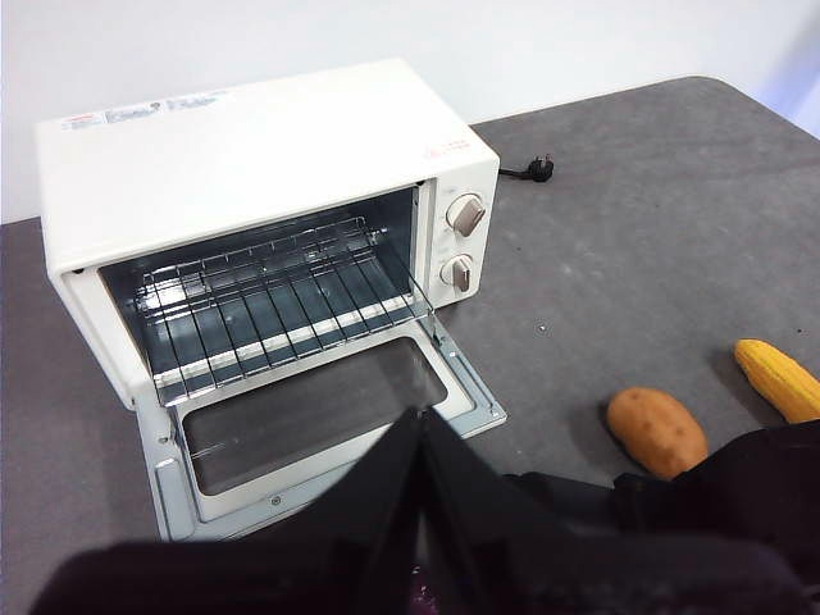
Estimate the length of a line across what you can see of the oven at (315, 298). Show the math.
Actual size ≈ 36.4 cm
Edge pixels: (84, 338), (482, 270)
Apparent size = √((482 - 84)² + (338 - 270)²) = 404 px
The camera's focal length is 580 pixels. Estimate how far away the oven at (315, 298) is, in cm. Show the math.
Depth = focal length × actual size / apparent size = 580 × 36.4 / 404 = 52.3 cm
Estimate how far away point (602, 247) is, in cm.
74.3
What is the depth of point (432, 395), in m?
0.581
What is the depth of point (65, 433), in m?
0.539
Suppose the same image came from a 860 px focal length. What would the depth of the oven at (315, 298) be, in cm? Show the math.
Depth = focal length × actual size / apparent size = 860 × 36.4 / 404 = 77.5 cm
